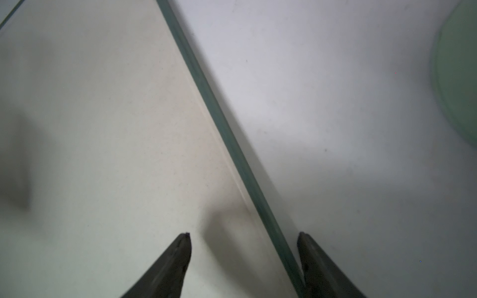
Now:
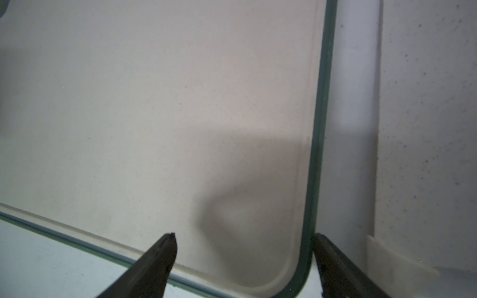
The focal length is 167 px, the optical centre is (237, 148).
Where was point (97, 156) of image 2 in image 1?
[192, 275]
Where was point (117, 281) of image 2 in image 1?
on the gripper
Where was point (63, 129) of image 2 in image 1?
[150, 207]
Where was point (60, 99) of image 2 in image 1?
[155, 164]
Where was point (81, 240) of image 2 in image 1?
out of view
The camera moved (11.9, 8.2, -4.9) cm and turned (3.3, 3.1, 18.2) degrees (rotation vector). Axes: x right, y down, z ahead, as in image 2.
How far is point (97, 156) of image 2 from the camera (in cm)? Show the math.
Match in image 1: (192, 275)
Lens distortion: small, but non-square pixels can throw off triangulation
Estimated depth ≈ 15.2 cm
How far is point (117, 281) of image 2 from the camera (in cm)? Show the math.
Match in image 1: it moves with the camera, so can't triangulate
Estimated depth ≈ 6.4 cm
